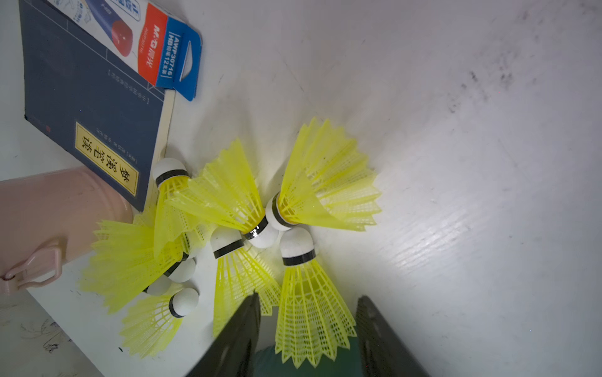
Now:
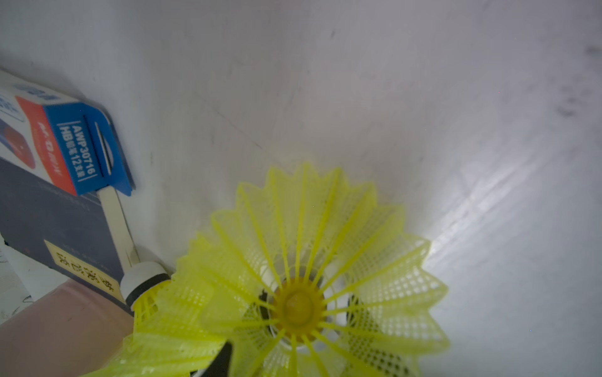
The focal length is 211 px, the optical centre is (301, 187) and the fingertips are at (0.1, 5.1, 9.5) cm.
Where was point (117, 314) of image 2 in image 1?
[117, 205]
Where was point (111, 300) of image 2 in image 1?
[118, 190]
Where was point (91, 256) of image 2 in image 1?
[122, 145]
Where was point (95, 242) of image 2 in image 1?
[136, 132]
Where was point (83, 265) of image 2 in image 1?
[108, 152]
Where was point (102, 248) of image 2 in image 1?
[141, 138]
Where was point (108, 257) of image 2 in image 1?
[141, 148]
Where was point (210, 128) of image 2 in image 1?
[274, 71]
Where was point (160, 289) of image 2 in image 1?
[185, 178]
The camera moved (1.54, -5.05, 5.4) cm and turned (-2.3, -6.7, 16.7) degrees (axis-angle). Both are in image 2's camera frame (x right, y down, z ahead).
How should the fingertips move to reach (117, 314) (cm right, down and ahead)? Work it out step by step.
Match in image 1: (117, 205)
Lens distortion: small, but non-square pixels can throw off triangulation
Depth ≈ 20.5 cm
Right of the camera ≈ -17.9 cm
Down from the camera ≈ 11.5 cm
Offset = (right, down, depth) - fingertips = (-17.9, 11.5, 20.5) - (0.1, 5.1, 9.5) = (-18.0, 6.4, 11.0) cm
Would closing now pinch that exact spot? no
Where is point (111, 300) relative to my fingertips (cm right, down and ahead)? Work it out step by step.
Match in image 1: (118, 190)
Lens distortion: small, but non-square pixels can throw off triangulation
Depth ≈ 19.6 cm
Right of the camera ≈ -17.7 cm
Down from the camera ≈ 9.8 cm
Offset = (right, down, depth) - fingertips = (-17.7, 9.8, 19.6) - (0.1, 5.1, 9.5) = (-17.8, 4.7, 10.1) cm
Would closing now pinch that exact spot? no
